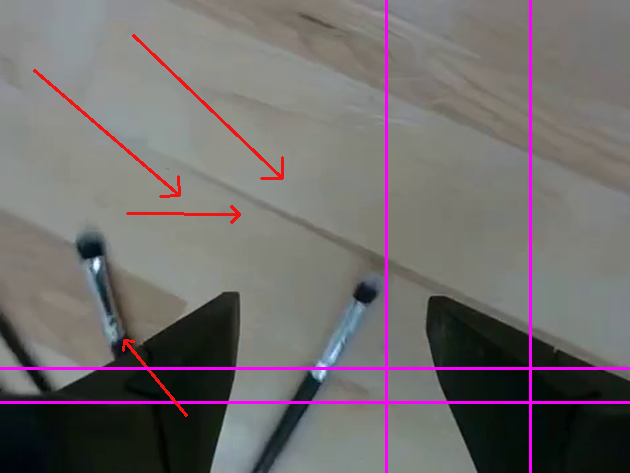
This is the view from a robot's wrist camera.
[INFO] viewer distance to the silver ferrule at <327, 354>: 14 cm
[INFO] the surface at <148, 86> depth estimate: 13 cm
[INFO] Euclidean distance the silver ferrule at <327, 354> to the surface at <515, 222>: 7 cm
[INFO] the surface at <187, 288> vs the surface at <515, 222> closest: The surface at <515, 222>
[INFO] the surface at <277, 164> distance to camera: 13 cm
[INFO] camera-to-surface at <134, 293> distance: 15 cm
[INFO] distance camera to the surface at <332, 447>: 15 cm
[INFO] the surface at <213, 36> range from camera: 12 cm
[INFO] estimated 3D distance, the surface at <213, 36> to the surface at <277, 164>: 4 cm
